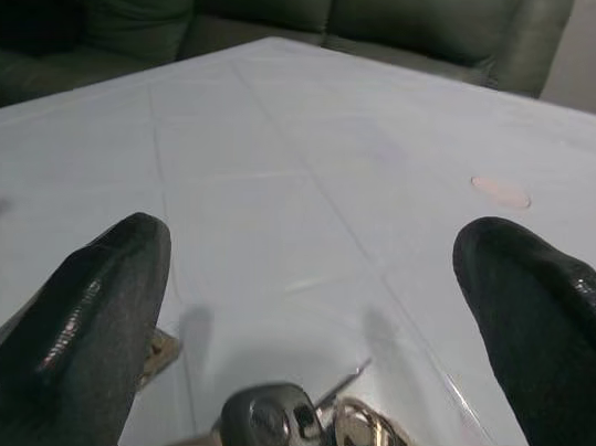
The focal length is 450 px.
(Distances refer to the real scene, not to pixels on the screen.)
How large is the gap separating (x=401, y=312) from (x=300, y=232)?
0.246ft

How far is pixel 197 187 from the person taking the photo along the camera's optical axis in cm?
28.1

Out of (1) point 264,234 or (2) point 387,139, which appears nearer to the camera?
(1) point 264,234

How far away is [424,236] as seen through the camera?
28.1 centimetres

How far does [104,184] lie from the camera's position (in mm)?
264

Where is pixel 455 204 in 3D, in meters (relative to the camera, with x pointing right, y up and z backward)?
(0.113, 0.013, -0.326)

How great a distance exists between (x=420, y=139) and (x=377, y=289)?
0.247m

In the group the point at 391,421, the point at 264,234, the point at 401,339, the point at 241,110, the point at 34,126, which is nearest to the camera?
the point at 391,421

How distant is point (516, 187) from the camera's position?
375 millimetres

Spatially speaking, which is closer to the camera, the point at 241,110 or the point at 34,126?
the point at 34,126

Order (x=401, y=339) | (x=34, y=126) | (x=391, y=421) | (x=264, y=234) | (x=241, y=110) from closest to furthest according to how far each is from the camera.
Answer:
(x=391, y=421)
(x=401, y=339)
(x=264, y=234)
(x=34, y=126)
(x=241, y=110)

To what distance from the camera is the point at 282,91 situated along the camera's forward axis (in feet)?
1.619

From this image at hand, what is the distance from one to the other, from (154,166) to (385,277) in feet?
0.542

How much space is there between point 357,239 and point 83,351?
214 millimetres

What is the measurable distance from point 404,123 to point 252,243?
0.288m

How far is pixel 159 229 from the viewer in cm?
9.5

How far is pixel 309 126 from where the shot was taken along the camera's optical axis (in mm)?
412

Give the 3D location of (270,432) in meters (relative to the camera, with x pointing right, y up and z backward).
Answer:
(-0.009, -0.067, -0.145)

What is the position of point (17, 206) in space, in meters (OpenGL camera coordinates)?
(-0.147, 0.008, -0.230)

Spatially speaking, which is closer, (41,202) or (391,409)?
(391,409)

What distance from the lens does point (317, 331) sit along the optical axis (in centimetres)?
19.6

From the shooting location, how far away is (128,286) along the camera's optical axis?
75 mm

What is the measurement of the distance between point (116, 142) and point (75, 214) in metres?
0.095
